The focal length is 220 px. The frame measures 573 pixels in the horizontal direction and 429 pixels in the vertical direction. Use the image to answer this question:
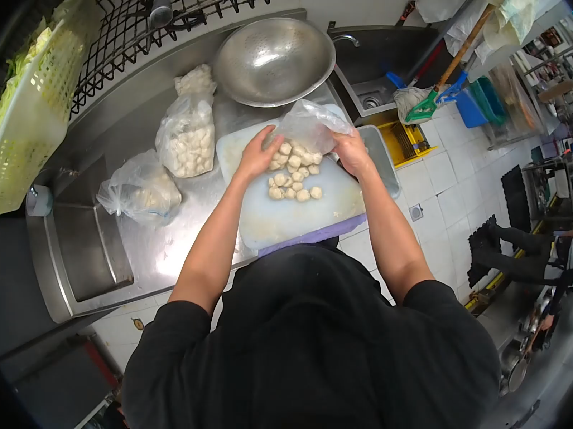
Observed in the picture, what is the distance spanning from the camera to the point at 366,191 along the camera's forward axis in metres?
0.45

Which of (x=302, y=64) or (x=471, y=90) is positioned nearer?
(x=302, y=64)

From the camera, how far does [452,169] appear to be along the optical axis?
57.37 inches

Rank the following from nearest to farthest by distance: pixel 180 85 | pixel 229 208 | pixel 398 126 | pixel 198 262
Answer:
pixel 198 262 → pixel 229 208 → pixel 180 85 → pixel 398 126

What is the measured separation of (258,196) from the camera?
23.47 inches

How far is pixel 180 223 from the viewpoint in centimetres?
63.1

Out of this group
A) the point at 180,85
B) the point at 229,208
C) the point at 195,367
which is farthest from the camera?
the point at 180,85

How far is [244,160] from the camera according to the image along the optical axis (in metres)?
0.49

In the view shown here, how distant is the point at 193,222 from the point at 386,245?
531 millimetres

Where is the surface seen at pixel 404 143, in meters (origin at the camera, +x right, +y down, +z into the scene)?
(0.690, -0.412, 1.108)

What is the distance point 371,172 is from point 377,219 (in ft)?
0.34

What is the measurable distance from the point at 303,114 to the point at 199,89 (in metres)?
0.38

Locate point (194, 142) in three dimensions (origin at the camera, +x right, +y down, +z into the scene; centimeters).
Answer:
(-24.5, -19.0, 52.8)

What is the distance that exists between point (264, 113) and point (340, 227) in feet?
1.46

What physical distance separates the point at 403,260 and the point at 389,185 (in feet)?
2.57

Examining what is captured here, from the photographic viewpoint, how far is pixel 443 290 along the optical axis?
0.27 metres

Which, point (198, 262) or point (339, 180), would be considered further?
point (339, 180)

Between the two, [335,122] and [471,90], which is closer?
[335,122]

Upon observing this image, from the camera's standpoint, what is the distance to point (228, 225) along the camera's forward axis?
0.43 metres

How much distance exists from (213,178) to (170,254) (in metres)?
0.28

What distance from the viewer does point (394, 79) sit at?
1034mm

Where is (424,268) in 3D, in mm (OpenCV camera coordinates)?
(241, 97, 323)

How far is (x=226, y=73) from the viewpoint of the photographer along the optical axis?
534mm
